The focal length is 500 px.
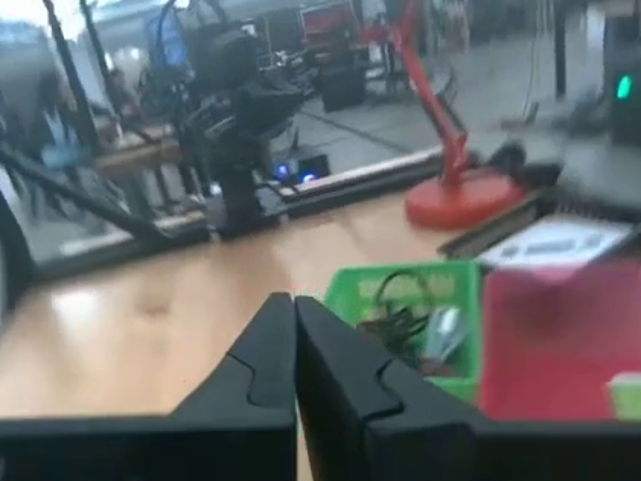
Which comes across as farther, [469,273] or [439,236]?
[439,236]

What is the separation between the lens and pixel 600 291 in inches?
14.07

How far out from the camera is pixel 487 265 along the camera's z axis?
1.410 ft

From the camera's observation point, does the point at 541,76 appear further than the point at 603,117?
Yes

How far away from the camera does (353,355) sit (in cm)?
8.1

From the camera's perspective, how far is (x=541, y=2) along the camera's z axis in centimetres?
399.6

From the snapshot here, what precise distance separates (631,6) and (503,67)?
2.885 feet

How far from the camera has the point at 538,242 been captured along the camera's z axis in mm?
468

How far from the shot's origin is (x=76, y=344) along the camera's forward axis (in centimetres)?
51.9

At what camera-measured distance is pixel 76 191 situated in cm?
69.4

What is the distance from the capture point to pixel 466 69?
434.3cm

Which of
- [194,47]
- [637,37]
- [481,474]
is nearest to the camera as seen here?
[481,474]

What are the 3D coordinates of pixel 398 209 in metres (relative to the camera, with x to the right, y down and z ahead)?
(0.108, -0.045, 0.725)

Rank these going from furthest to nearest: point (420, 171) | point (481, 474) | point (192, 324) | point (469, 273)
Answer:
point (420, 171)
point (192, 324)
point (469, 273)
point (481, 474)

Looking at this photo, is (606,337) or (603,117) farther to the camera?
(603,117)

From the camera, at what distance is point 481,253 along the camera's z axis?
18.99 inches

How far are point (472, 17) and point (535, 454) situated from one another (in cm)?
469.1

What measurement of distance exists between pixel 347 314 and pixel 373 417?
0.37 meters

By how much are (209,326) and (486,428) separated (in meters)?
0.49

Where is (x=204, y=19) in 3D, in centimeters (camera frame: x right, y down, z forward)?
(-14.3, -27.3, 59.3)

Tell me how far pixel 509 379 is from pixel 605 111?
4065 mm

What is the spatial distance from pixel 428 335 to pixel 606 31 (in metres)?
4.32

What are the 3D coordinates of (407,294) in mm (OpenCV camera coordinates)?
(71, 45, 424)
